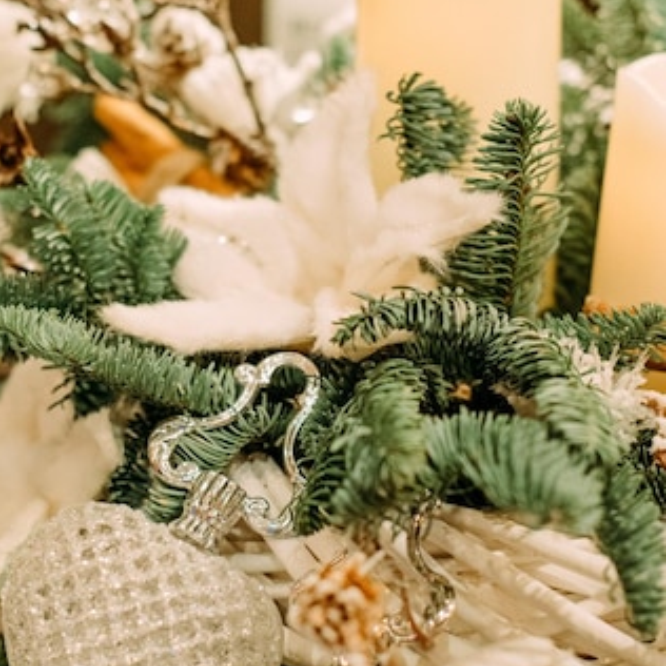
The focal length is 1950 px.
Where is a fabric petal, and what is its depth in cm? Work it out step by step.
Location: (216, 323)
Edges: (102, 317), (310, 323)
Apparent size = √((310 - 102)² + (323 - 317)²) = 208 px
Real size ≈ 6.9 cm
Depth = focal length · real size / apparent size = 1950 · 6.9 / 208 = 64.7 cm
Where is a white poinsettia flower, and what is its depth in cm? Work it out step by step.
Location: (302, 243)
Edges: (116, 327), (449, 175)
Apparent size = √((449 - 116)² + (327 - 175)²) = 366 px
Real size ≈ 12.4 cm
Depth = focal length · real size / apparent size = 1950 · 12.4 / 366 = 66.1 cm
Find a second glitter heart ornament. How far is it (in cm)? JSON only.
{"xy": [146, 610], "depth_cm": 60.7}
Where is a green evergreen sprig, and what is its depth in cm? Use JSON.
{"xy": [119, 361], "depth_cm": 63.0}
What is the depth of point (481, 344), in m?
0.606
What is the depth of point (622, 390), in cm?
62.3
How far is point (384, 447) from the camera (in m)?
0.557
